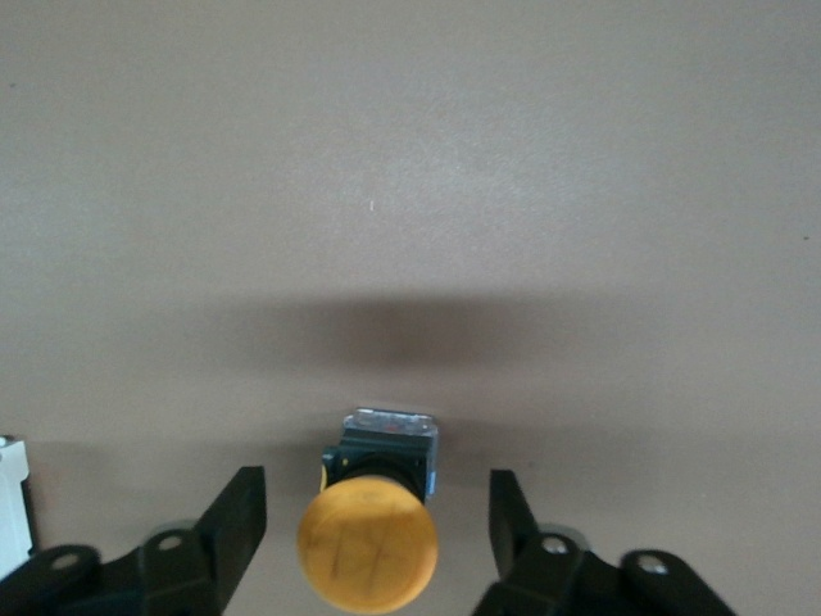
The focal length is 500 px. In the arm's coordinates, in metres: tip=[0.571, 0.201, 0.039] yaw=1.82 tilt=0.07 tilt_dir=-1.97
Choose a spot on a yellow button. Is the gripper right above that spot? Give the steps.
Yellow button: at (367, 542)
Spot straight below the gripper: (381, 490)
Error right in the image ≈ -0.001 m
Error up in the image ≈ -0.001 m
Image right, in the arm's axes = (cos(yaw), sin(yaw)) = (cos(1.82), sin(1.82)) = (-0.247, 0.969)
Image up, in the arm's axes = (-sin(yaw), cos(yaw)) = (-0.969, -0.247)
Move = error right * image right + error up * image up = -0.001 * (-0.247, 0.969) + (-0.001) * (-0.969, -0.247) = (0.001, -0.001) m
Target = tip + move = (0.571, 0.201) + (0.001, -0.001) = (0.572, 0.200) m
Length of the move = sqrt(0.001^2 + (-0.001)^2) = 0.001 m
Lined up (within 0.02 m)? 0.001 < 0.02, so yes
